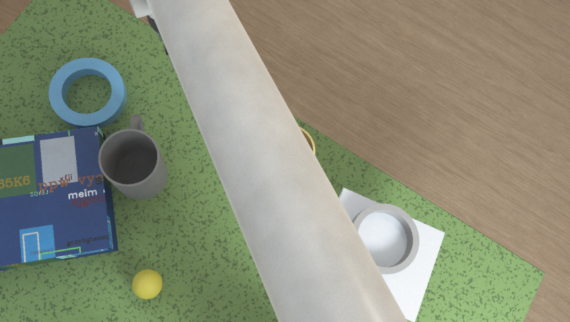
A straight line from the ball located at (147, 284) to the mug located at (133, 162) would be 0.20 metres long.
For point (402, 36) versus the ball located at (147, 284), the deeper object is point (402, 36).
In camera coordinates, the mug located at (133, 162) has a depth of 0.82 metres.
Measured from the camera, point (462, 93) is 1.69 metres away.
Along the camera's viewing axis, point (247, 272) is 0.80 metres out.
